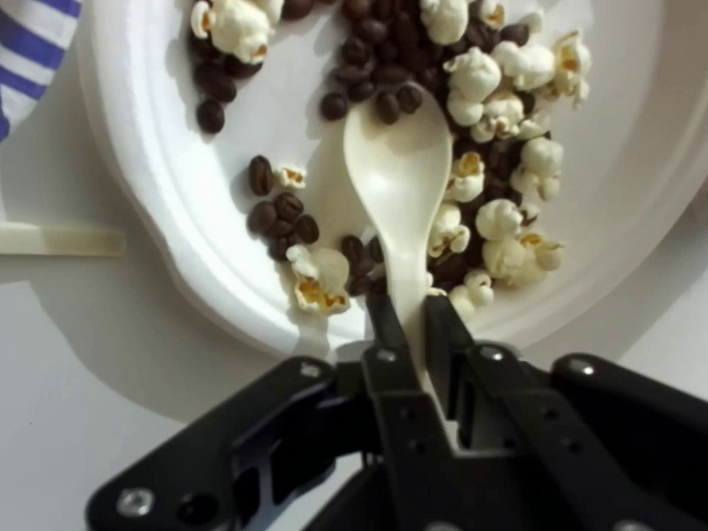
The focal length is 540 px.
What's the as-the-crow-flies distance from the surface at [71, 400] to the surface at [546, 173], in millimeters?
197 mm.
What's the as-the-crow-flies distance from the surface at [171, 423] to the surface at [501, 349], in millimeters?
142 mm.
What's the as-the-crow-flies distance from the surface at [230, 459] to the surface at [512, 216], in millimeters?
148 mm.
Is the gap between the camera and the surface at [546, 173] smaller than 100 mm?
No.
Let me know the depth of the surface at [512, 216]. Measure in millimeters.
205 mm.
